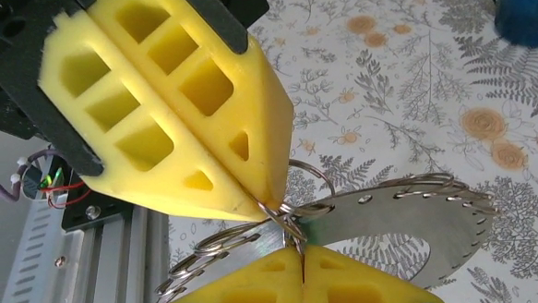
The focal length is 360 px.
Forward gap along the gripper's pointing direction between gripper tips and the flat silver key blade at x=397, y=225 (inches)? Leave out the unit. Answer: 1.2
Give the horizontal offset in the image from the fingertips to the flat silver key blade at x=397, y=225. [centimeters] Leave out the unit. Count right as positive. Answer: 3.4
